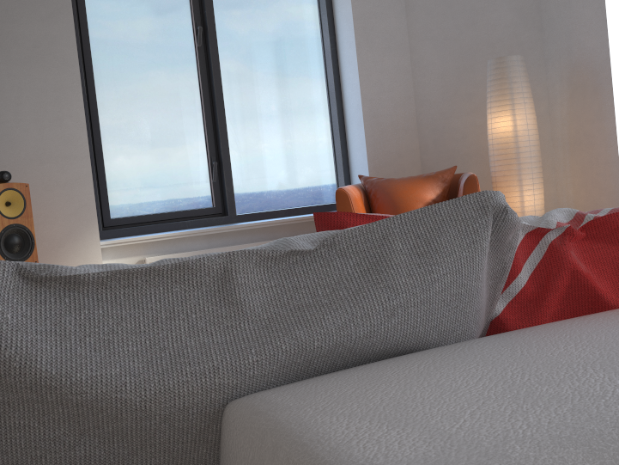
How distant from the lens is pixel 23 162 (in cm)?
481

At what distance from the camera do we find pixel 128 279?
1.89 feet

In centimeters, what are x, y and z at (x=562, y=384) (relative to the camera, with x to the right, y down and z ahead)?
(15, 9, 45)

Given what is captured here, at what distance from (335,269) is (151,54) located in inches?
205

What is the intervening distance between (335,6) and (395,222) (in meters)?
5.48

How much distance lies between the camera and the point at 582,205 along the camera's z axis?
5178 millimetres

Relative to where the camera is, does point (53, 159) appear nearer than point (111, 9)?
Yes

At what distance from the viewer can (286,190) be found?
591cm

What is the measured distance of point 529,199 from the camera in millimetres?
5014

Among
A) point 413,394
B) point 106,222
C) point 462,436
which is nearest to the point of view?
point 462,436

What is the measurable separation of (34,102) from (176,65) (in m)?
1.14

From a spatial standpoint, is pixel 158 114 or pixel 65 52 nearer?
pixel 65 52

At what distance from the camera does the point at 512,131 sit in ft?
16.4

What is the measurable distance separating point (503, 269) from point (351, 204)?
392 centimetres

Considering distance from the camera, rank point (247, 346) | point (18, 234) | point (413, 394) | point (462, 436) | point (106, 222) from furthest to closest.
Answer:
point (106, 222), point (18, 234), point (247, 346), point (413, 394), point (462, 436)

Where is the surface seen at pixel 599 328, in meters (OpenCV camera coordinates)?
(0.22, 0.07, 0.57)

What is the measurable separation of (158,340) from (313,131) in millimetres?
5491

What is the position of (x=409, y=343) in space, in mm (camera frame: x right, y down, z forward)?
(81, 90, 619)

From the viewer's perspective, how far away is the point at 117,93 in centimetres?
545

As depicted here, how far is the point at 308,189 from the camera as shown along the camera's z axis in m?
5.98

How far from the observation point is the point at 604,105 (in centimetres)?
485

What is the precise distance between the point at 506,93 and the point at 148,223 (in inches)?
105

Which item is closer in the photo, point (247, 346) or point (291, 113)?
point (247, 346)
